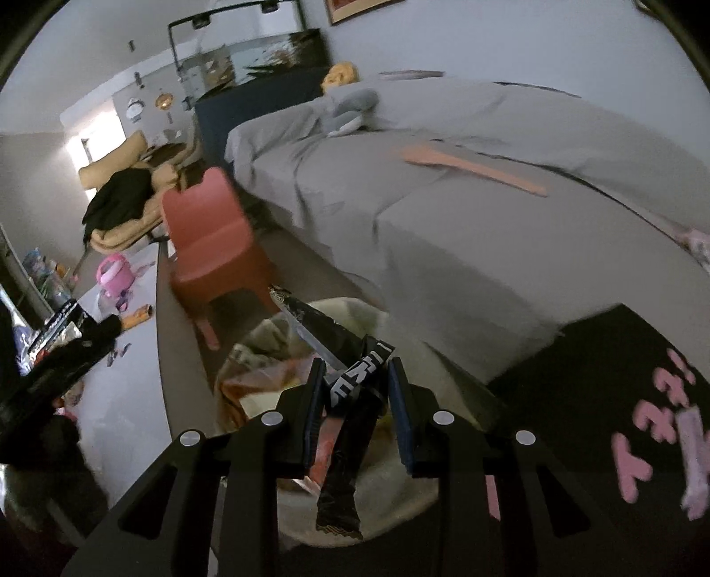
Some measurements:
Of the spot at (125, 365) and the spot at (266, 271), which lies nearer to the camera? the spot at (125, 365)
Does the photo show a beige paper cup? no
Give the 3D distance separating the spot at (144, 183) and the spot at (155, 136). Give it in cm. 266.1 cm
